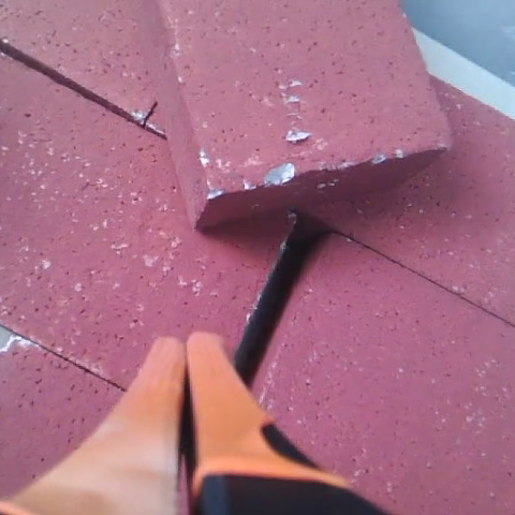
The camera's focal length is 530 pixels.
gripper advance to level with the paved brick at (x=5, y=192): 14.4 cm
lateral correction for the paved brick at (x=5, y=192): left
